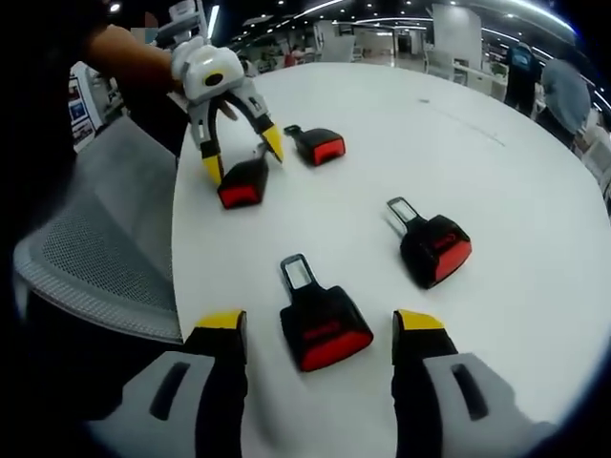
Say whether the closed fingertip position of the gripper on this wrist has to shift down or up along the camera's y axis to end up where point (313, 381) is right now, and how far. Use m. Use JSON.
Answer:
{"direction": "down", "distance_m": 0.040}

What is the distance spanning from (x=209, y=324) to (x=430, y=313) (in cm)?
14.3

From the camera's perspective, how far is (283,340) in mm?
127

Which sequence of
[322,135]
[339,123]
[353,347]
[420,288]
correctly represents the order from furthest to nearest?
[339,123]
[322,135]
[420,288]
[353,347]

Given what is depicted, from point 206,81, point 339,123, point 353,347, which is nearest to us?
point 353,347

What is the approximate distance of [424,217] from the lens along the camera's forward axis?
176 mm

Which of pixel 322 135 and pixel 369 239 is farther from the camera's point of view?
pixel 322 135

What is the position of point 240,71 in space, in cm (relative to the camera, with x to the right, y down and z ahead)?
(-8.5, -18.6, 17.7)

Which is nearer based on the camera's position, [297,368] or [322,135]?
[297,368]

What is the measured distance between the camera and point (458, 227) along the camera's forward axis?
13.0cm

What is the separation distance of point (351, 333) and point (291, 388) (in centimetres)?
6.0

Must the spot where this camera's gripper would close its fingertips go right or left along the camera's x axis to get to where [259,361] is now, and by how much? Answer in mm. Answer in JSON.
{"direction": "left", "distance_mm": 41}

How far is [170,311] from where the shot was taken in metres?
0.16

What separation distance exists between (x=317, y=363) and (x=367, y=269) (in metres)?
0.08

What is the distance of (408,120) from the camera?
32.8 cm

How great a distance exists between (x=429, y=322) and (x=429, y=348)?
0.02 m

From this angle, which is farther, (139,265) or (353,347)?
(139,265)

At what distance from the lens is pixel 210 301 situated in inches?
6.07

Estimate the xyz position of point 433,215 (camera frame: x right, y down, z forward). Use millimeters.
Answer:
(122, -11, 175)

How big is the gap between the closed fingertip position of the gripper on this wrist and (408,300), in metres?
0.07

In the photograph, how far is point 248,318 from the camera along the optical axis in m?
0.14

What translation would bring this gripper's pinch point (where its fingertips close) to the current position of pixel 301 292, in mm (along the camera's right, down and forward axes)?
(-11, -17, 6)

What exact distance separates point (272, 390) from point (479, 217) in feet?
0.81

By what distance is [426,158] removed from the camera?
0.24 m

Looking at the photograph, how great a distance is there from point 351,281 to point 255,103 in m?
0.24

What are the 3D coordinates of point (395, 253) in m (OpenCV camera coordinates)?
(0.070, 0.022, 0.157)

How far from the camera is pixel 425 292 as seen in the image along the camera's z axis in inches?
5.12
